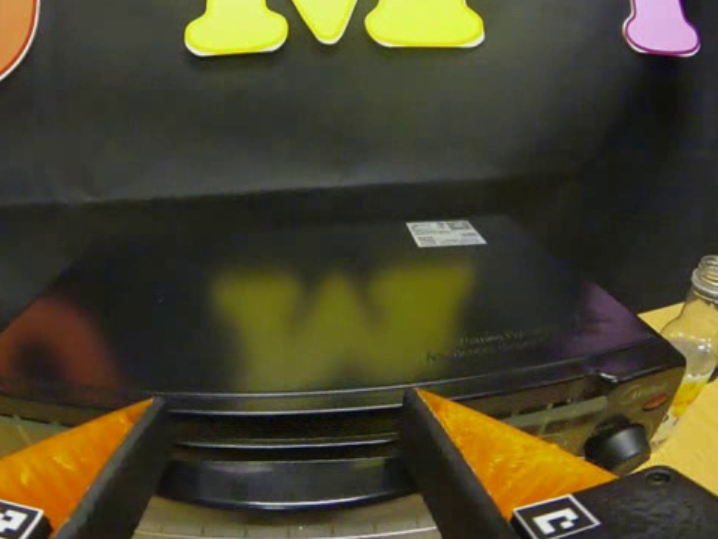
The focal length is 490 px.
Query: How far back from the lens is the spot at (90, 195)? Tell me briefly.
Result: About 43.3 centimeters.
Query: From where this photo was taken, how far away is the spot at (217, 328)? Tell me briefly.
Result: Approximately 19.9 centimeters.
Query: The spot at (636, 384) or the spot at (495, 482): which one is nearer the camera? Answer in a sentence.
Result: The spot at (495, 482) is the nearer one.
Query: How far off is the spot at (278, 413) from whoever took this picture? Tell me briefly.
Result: Somewhere near 15.0 centimeters.
